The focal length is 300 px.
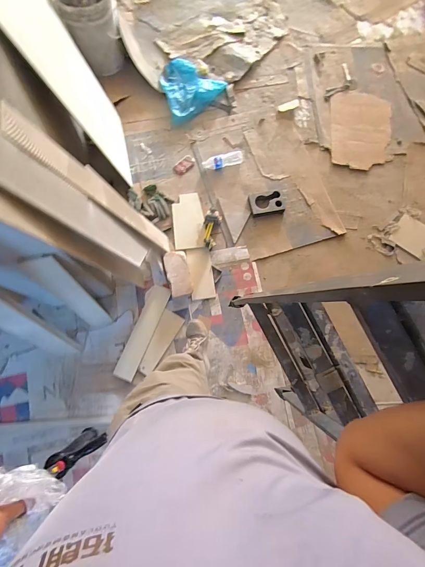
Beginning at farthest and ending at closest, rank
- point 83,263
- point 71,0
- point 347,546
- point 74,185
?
point 71,0
point 83,263
point 74,185
point 347,546

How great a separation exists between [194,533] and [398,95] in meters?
2.465

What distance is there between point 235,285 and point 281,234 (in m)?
0.371

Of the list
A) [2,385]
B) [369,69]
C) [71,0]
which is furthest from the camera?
[369,69]

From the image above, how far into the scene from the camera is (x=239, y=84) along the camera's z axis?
1.905 m

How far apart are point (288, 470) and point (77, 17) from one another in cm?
218.1

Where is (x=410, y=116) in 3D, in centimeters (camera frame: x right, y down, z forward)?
(121.9, -102.4, 185.3)

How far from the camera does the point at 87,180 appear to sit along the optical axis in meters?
0.985

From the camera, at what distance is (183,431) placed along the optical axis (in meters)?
0.303

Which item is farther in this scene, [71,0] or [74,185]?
[71,0]

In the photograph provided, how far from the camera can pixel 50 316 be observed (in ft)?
4.877

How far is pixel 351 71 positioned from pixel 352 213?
96.8 cm

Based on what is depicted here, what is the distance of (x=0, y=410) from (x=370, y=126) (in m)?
2.352

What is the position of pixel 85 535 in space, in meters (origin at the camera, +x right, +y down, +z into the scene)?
(-0.073, 0.143, 0.172)

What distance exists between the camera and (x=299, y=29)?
1954 millimetres

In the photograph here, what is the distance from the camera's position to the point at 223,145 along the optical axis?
1.745m

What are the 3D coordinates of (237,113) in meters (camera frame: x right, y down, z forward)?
(0.146, -1.001, 1.780)

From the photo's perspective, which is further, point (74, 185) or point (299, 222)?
point (299, 222)

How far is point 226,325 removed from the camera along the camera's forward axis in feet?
4.827

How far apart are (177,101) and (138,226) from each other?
0.918 meters

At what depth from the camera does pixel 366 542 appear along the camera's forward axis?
18.0cm

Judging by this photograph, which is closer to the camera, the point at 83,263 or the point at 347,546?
the point at 347,546

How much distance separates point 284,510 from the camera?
206 mm
